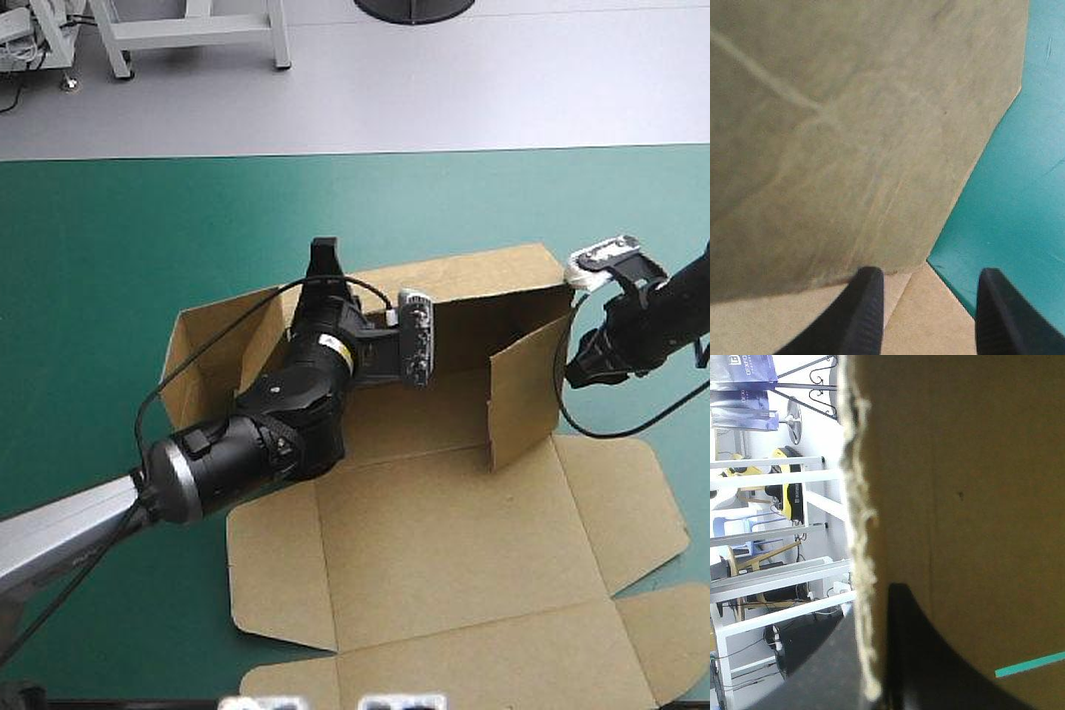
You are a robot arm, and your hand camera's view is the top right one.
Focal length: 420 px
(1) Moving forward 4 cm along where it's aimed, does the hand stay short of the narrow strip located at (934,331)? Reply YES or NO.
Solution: YES.
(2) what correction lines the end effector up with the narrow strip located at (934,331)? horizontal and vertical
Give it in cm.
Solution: 0.4 cm right / 7.6 cm down.
